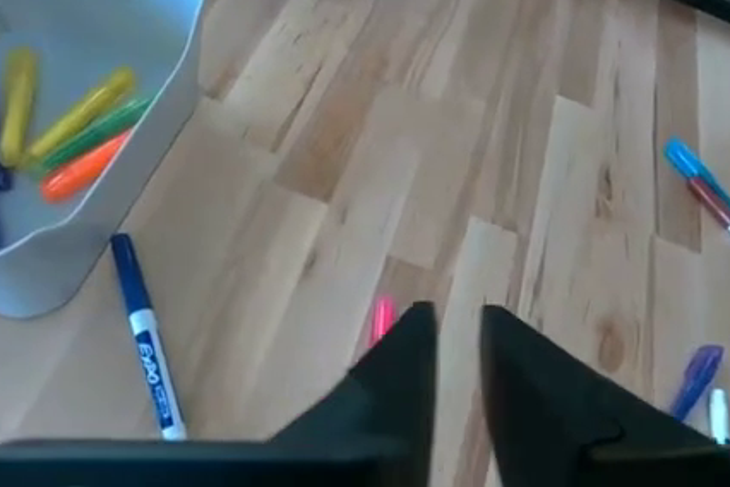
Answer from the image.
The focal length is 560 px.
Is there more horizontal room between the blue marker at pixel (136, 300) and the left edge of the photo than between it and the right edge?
No

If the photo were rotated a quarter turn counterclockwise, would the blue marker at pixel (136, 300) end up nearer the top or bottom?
Bottom

